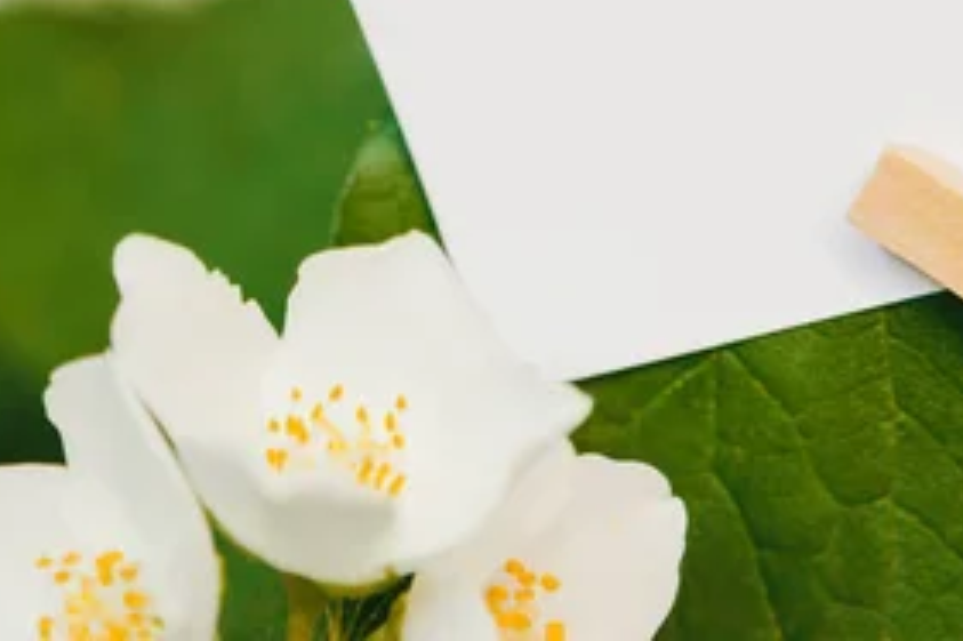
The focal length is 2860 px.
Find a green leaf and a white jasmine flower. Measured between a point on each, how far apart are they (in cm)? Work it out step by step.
Green leaf: pixel (837, 464), depth ~ 25.0 cm
White jasmine flower: pixel (337, 406), depth ~ 24.1 cm
Difference across the image ~ 4.3 cm
Depth difference = 25.0 - 24.1 = 0.9 cm
Distance = sqrt(difference across the image**2 + depth difference**2) = sqrt(4.3**2 + 0.9**2) = 4.4 cm
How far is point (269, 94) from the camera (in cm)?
35.5
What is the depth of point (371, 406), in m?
0.241
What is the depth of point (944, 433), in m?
0.250
